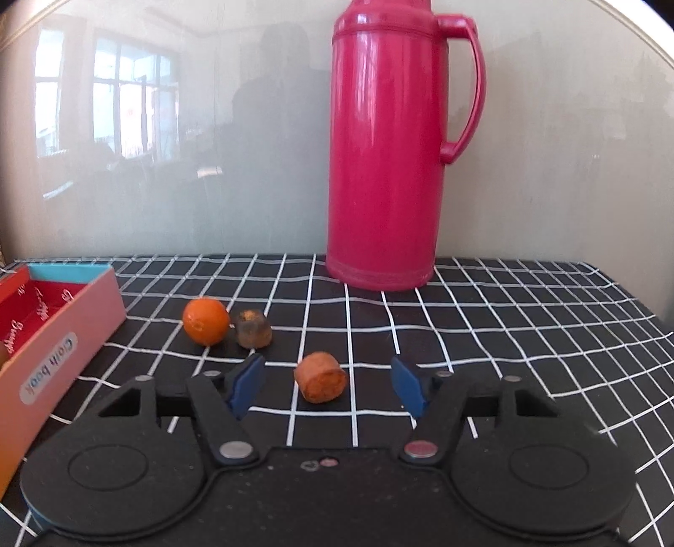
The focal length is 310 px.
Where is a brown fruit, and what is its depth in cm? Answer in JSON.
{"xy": [319, 375], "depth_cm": 18.5}
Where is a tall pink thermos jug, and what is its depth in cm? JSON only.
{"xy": [391, 150], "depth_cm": 28.0}
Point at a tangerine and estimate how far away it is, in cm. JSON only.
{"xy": [204, 316], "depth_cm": 22.8}
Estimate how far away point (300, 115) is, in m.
0.372
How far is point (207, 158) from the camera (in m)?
0.397
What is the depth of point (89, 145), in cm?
37.2
